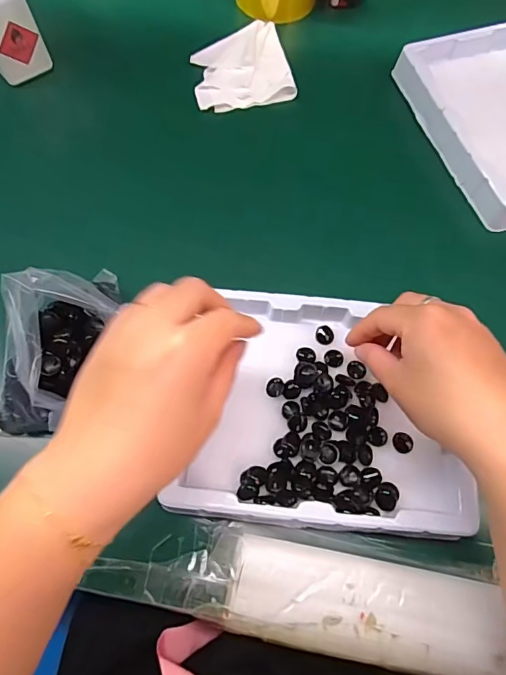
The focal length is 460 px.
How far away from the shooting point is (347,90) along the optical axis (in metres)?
0.515

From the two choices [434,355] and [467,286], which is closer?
[434,355]

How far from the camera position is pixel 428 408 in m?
0.265

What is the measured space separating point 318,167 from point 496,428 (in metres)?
0.323

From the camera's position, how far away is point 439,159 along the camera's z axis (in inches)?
18.30

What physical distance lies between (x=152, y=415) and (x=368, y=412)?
19.6 cm

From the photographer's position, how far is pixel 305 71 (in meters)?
0.521

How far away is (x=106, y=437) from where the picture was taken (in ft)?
0.680

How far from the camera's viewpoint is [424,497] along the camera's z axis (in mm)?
326

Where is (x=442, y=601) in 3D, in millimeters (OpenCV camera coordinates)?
(128, 178, 312)

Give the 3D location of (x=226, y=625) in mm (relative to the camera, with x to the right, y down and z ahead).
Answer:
(-18, 194, 311)

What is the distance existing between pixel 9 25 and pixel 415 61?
0.408 meters

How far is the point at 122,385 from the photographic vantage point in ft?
0.693

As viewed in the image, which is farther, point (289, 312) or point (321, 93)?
point (321, 93)

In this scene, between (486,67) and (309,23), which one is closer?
(486,67)

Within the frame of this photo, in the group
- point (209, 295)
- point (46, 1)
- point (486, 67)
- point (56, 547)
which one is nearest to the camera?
point (56, 547)

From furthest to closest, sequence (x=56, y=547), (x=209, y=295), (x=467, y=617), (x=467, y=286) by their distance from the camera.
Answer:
(x=467, y=286), (x=467, y=617), (x=209, y=295), (x=56, y=547)

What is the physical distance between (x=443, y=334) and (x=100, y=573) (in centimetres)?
27.6

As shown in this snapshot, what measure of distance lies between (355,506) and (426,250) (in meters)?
0.255

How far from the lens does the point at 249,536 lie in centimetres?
33.1

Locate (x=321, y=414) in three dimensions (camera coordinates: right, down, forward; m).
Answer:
(0.052, 0.058, 0.349)

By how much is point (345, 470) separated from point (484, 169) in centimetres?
30.8

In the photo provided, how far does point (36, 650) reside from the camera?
238 millimetres
